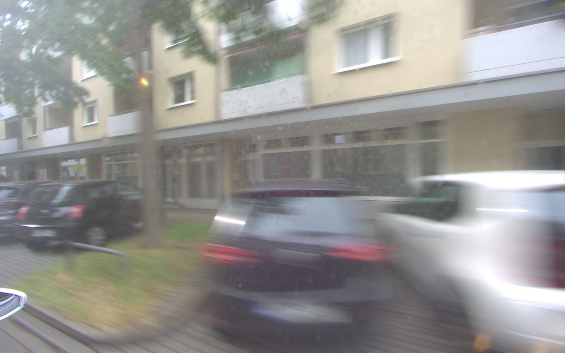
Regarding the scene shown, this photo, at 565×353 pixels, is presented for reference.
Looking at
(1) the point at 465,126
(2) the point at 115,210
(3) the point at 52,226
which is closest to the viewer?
(3) the point at 52,226

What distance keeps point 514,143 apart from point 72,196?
10.7 meters

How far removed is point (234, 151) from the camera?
40.7 feet

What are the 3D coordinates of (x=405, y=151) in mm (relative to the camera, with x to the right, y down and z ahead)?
(3644, -871, 8556)

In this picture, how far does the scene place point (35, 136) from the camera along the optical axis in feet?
72.5

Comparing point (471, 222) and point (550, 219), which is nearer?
point (550, 219)

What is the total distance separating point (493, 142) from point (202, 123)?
10537mm

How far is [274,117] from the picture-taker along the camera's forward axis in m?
9.20

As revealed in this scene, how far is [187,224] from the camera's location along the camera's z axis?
319 inches

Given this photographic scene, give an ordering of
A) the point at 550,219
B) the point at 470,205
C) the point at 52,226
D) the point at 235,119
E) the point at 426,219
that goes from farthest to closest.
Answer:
the point at 235,119 → the point at 52,226 → the point at 426,219 → the point at 470,205 → the point at 550,219

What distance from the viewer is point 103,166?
1731cm

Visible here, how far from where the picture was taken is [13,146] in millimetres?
23623

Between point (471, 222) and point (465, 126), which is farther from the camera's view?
point (465, 126)

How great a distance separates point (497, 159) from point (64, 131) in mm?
23041

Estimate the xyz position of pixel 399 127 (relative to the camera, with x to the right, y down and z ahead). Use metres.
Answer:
(3.50, -1.57, 8.66)

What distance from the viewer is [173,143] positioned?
45.6 ft

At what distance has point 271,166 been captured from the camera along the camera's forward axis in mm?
11082

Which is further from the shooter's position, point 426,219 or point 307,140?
point 307,140

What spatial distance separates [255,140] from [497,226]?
36.0 feet

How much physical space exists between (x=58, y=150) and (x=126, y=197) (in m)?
12.9

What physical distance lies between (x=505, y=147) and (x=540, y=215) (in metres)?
6.56

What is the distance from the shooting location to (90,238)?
6.14 metres

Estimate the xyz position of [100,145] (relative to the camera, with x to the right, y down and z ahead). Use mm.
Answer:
(-9268, -1797, 14671)
